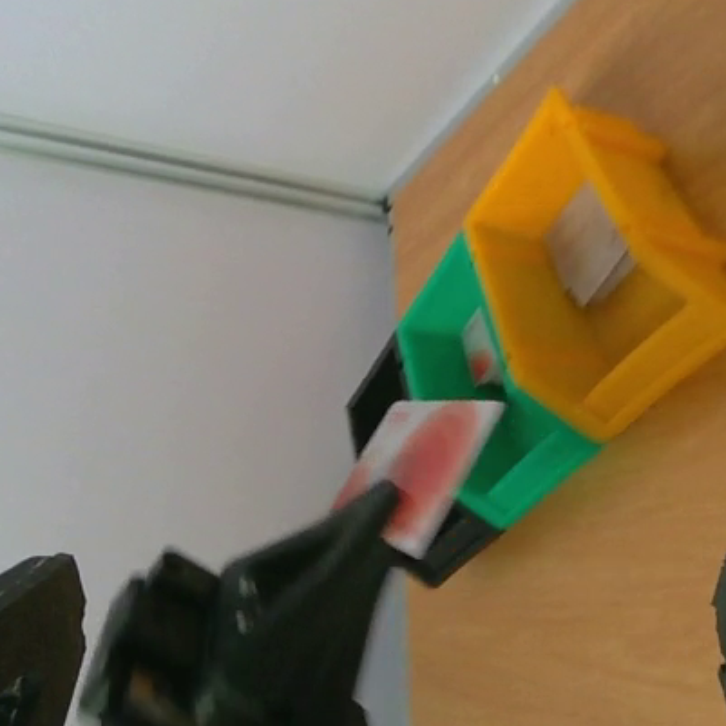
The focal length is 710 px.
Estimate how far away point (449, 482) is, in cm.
22.9
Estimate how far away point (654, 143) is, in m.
0.434
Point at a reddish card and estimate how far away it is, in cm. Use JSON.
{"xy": [424, 448], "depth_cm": 25.6}
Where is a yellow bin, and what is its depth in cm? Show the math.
Position in the image: (556, 339)
Edge pixels: (498, 331), (674, 189)
Size in the image = sqrt((674 - 498)^2 + (331 - 189)^2) = 226 px
True size: about 13.2 cm
Distance from the camera = focal length * true size / size in the image = 710 * 13.2 / 226 = 41.5 cm
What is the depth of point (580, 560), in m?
0.476
